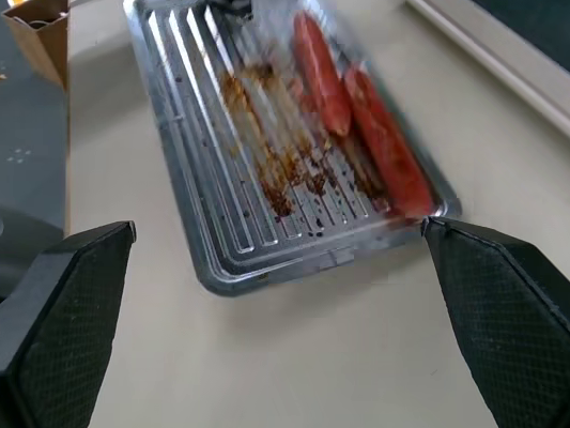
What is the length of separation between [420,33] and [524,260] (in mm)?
303

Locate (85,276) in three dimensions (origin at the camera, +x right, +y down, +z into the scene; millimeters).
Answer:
(-35, 11, 72)

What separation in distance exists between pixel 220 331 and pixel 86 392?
119 mm

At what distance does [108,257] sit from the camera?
0.083m

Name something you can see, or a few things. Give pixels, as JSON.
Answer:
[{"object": "tray", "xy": [194, 154]}]

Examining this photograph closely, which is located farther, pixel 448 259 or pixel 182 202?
pixel 182 202

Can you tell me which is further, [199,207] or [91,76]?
[91,76]

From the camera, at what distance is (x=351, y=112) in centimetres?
24.9

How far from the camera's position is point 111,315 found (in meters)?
0.085

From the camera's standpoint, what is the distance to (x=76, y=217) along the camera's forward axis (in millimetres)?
237

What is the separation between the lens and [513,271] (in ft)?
0.236

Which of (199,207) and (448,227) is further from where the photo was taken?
(199,207)

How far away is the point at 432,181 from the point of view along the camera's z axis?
0.223 metres

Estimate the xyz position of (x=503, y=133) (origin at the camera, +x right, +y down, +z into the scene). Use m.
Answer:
(0.130, -0.048, 0.256)

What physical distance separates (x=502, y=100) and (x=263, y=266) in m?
0.194

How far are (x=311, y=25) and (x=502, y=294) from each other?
9.79 inches

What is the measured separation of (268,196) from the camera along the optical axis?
22.7cm

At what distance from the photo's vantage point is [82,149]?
27.2 cm
